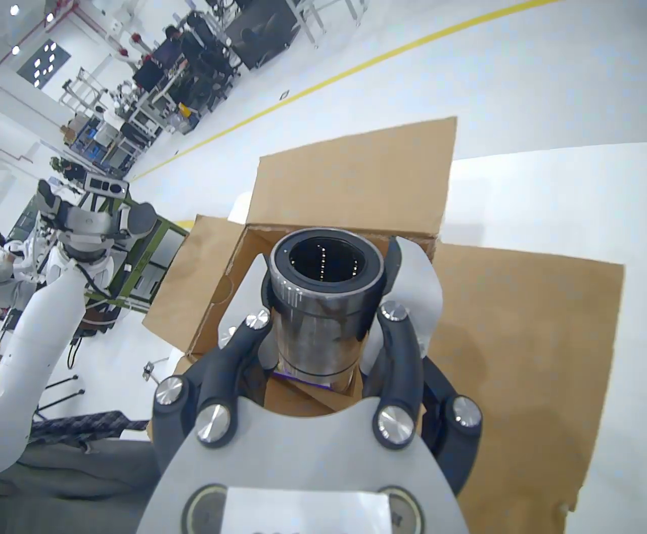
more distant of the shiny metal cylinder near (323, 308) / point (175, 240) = Point (175, 240).
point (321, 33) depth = 288.2 centimeters.
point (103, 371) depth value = 209.5 centimeters.
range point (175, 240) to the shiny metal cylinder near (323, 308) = 217.4 centimeters.
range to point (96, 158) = 426.5 centimeters.
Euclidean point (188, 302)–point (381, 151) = 37.0 centimeters.
